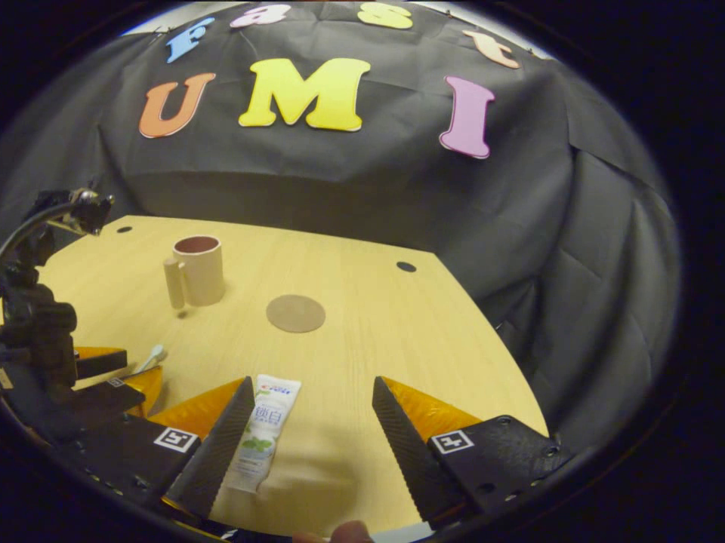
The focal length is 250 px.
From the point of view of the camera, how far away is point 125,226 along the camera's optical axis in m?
0.447

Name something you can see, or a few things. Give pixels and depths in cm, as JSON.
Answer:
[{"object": "cup", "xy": [198, 270], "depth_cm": 27.0}, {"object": "toothpaste tube", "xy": [263, 432], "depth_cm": 14.7}]

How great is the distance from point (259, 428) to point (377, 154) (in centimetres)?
67.3

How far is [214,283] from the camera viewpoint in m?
0.301

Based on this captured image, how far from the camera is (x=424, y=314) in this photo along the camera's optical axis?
424mm

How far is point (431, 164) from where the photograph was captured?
1.947ft

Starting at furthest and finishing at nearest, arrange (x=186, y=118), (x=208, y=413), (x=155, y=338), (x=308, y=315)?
(x=186, y=118), (x=308, y=315), (x=155, y=338), (x=208, y=413)

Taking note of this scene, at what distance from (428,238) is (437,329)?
0.390 metres

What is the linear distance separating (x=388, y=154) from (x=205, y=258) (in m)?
0.536

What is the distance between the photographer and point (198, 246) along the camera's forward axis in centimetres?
30.6

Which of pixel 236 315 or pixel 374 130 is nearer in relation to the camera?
pixel 236 315

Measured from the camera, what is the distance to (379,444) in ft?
0.613

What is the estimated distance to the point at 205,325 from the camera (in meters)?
0.267

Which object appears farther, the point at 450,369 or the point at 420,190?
the point at 420,190

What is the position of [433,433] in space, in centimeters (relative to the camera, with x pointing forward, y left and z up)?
(8.1, -3.5, -7.8)

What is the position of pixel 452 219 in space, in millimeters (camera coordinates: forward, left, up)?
(674, -271, 171)

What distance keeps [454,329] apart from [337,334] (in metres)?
0.213

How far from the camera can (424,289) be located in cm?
50.7
